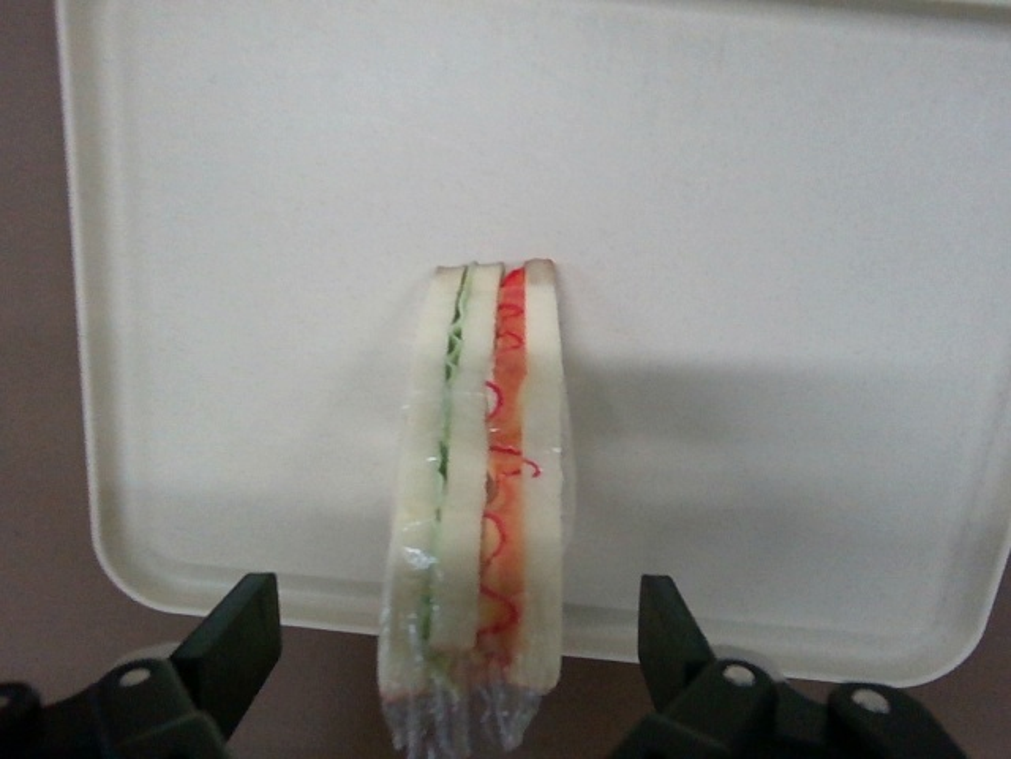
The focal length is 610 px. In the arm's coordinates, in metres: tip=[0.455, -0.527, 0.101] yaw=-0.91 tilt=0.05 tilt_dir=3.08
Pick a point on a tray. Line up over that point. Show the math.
Tray: pixel (763, 188)
Spot straight below the gripper: (464, 584)
Gap right in the picture ≈ 0.107 m
Gap up in the picture ≈ 0.110 m
Picture right, in the arm's axes = (cos(yaw), sin(yaw)) = (cos(-0.91), sin(-0.91)) = (0.614, -0.790)
Picture up, in the arm's axes = (-sin(yaw), cos(yaw)) = (0.790, 0.614)
Move = gap right × picture right + gap up × picture up = 0.107 × (0.614, -0.790) + 0.110 × (0.790, 0.614) = (0.153, -0.017) m
Goal = tip + move = (0.455, -0.527) + (0.153, -0.017) = (0.608, -0.544) m
Length of the move = √(0.153² + (-0.017)²) = 0.154 m
Lined up before moving (within 0.02 m)? 0.154 ≥ 0.02, so no
